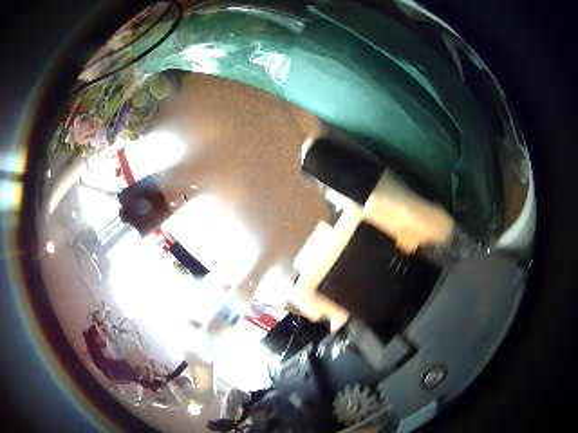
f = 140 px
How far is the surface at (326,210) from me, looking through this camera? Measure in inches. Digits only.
3.0
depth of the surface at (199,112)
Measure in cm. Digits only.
7.4
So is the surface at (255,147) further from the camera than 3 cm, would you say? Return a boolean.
True
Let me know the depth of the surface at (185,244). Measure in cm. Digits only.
33.3
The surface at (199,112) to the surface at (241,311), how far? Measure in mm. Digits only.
503
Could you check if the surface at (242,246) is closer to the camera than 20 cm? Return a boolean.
True
